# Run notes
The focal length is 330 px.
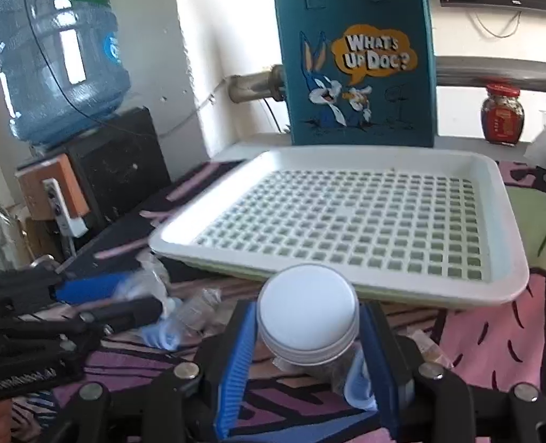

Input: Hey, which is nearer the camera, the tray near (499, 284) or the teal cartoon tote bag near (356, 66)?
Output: the tray
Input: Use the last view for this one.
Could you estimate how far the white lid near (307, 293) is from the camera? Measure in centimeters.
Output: 12.1 cm
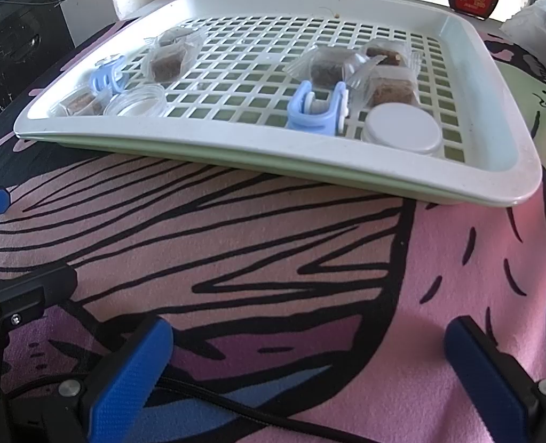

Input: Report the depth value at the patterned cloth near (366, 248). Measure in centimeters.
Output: 13.1 cm
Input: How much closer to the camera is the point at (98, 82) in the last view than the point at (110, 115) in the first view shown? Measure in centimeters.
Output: 35.8 cm
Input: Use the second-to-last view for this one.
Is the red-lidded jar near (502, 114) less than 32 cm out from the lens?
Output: nope
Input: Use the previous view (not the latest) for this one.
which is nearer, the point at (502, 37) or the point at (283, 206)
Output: the point at (283, 206)
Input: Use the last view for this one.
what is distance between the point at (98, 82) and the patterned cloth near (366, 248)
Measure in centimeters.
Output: 20.5 cm
